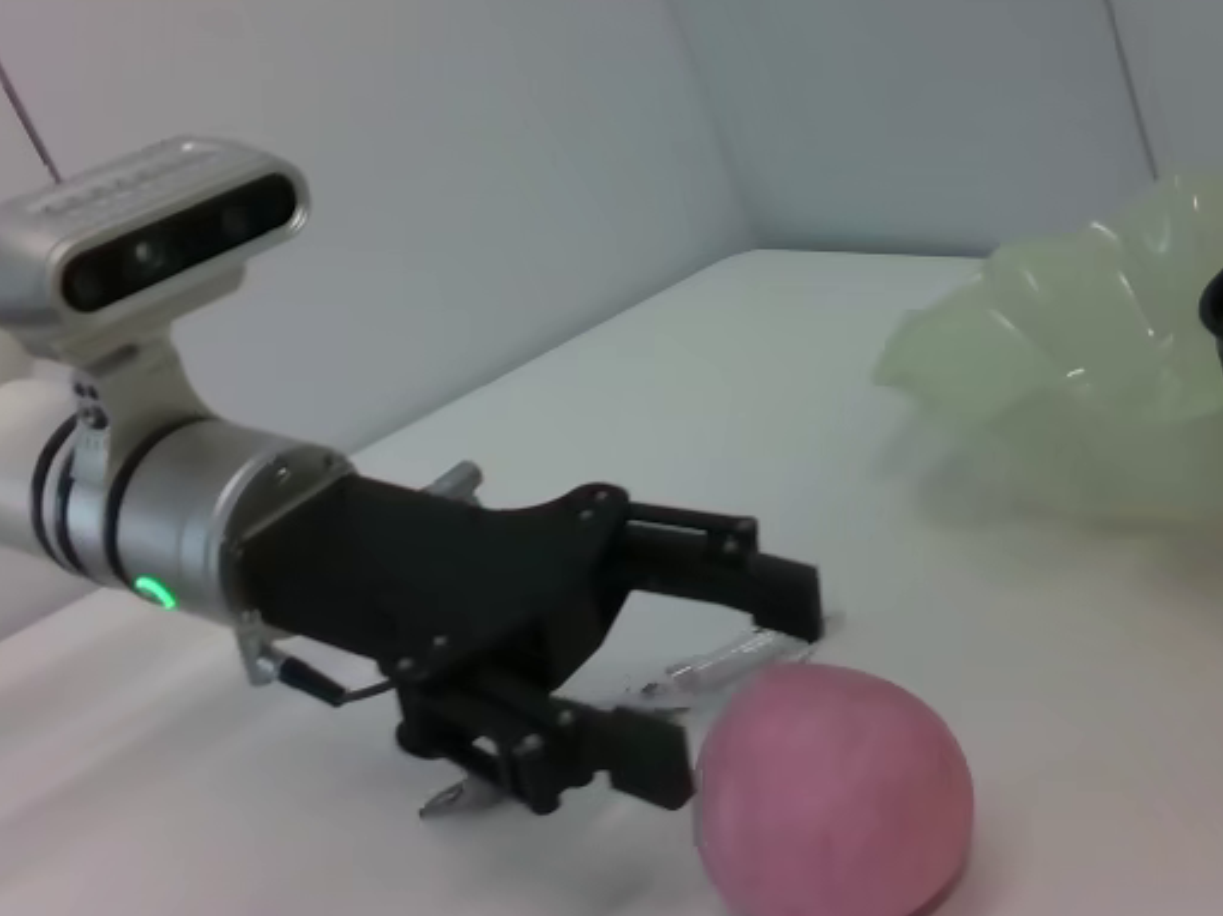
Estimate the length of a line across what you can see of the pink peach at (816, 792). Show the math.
Physical size ≈ 6.4 cm
Opposite edges: (696, 792), (972, 792)
Apparent size = 972 - 696 = 276 px
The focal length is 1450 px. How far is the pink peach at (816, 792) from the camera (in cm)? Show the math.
Distance from the camera = focal length * physical size / apparent size = 1450 * 6.4 / 276 = 33.6 cm
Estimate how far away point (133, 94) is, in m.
0.811
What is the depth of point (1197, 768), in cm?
35.4
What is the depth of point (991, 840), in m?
0.356
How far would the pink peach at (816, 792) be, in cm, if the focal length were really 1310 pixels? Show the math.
Distance from the camera = focal length * physical size / apparent size = 1310 * 6.4 / 276 = 30.4 cm
